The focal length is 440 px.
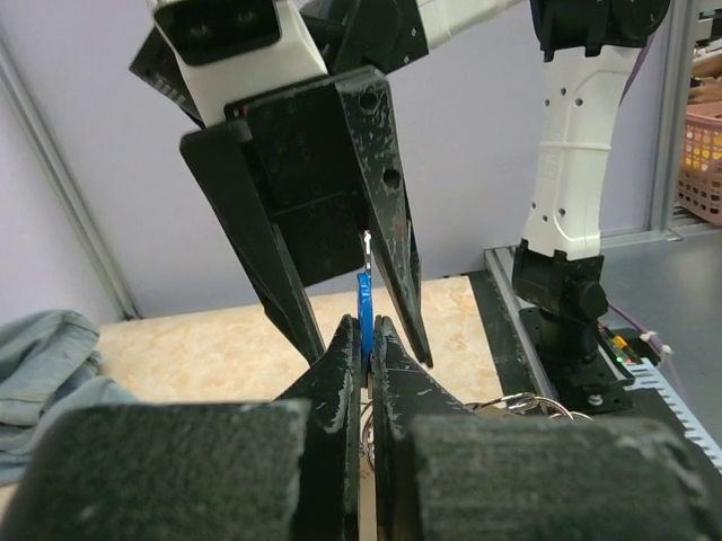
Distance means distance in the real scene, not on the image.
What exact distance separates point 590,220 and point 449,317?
0.894ft

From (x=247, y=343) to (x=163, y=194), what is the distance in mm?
332

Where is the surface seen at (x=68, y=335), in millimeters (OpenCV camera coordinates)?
(-434, 93, 634)

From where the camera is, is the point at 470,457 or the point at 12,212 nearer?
the point at 470,457

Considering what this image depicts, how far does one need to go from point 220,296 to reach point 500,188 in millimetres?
581

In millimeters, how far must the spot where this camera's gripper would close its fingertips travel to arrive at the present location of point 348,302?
605

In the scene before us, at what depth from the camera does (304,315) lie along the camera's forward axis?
187 mm

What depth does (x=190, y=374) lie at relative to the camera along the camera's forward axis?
0.652 metres

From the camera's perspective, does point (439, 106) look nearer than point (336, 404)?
No

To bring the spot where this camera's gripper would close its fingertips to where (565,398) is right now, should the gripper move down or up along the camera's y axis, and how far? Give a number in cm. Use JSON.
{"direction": "down", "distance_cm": 11.5}

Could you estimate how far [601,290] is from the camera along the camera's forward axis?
448 millimetres

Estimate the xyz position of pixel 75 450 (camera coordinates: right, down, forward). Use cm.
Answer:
(-2.1, 1.3, 3.2)

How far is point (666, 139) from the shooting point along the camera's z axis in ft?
2.255

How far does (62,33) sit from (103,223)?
32.2cm

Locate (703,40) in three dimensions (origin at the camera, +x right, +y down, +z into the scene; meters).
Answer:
(0.536, -0.369, 0.695)

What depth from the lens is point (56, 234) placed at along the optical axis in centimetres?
78.2

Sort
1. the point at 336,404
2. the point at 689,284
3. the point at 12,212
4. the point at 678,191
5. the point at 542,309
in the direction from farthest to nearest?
the point at 678,191, the point at 12,212, the point at 689,284, the point at 542,309, the point at 336,404

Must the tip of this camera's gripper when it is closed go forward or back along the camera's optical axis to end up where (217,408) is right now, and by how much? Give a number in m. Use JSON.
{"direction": "back", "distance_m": 0.115}

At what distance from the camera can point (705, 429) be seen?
0.407 m

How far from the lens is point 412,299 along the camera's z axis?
18.4cm

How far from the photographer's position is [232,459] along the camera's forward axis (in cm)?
3.2

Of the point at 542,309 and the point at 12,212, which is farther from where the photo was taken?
the point at 12,212

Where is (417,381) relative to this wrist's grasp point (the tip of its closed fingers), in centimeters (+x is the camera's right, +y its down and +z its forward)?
(1.0, 0.3, -5.9)

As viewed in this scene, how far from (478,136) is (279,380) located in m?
0.498

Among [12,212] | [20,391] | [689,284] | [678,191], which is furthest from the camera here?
[678,191]

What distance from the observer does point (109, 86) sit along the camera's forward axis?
2.363 feet

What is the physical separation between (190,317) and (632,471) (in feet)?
2.820
